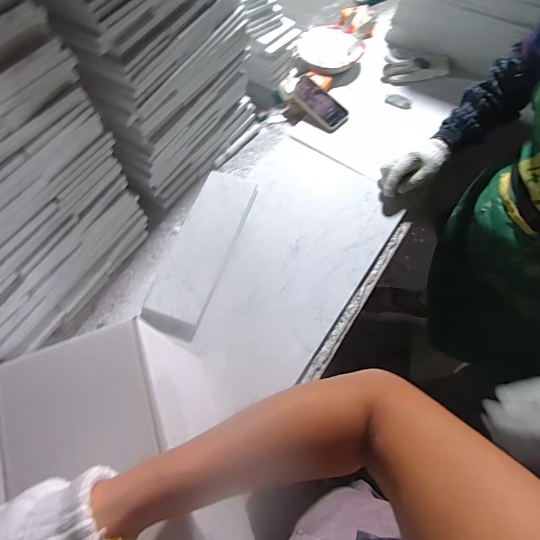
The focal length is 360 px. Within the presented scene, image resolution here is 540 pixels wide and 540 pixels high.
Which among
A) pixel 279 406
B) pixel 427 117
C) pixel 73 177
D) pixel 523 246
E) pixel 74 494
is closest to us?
pixel 74 494

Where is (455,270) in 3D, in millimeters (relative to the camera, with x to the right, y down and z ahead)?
(477, -3, 932)

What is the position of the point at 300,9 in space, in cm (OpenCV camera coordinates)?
(9.7, -82.8, 105.3)

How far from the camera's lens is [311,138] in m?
0.793

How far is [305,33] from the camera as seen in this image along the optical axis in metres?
0.886

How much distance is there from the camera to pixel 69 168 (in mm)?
472

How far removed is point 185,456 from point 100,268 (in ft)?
1.540

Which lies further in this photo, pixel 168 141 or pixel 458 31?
pixel 458 31

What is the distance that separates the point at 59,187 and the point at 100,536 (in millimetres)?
418

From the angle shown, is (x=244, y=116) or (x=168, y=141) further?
(x=244, y=116)

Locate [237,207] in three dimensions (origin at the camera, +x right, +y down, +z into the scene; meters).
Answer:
(-0.064, -0.125, 0.689)

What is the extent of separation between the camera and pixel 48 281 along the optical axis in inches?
21.30

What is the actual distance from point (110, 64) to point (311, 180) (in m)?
0.431

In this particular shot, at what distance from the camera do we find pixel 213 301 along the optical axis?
619 mm

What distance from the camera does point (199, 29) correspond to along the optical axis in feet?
1.846

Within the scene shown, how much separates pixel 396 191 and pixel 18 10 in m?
0.632

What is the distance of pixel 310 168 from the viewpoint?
76.6 centimetres

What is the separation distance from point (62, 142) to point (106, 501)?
16.25 inches

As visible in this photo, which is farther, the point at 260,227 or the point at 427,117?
the point at 427,117

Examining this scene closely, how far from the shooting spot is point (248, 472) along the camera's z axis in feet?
0.841

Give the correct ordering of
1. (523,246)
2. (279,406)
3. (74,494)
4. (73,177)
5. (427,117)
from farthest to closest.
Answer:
(427,117) > (523,246) > (73,177) > (279,406) > (74,494)

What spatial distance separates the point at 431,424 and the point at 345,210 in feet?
1.722

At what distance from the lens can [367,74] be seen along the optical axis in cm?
87.3
